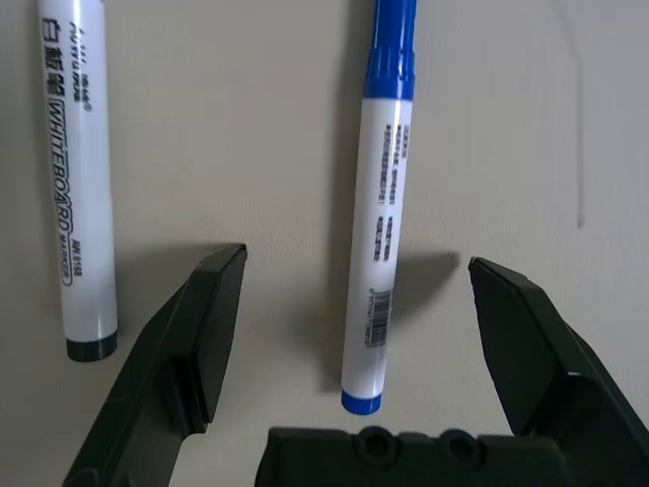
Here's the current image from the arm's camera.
Prompt: Where in the image do you see a blue-capped marker, and how far from the camera (in cm)? It may not be in the frame, in which case answer "missing".
Response: (383, 193), 12 centimetres

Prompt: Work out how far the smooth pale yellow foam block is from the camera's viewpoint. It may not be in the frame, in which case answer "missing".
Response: missing

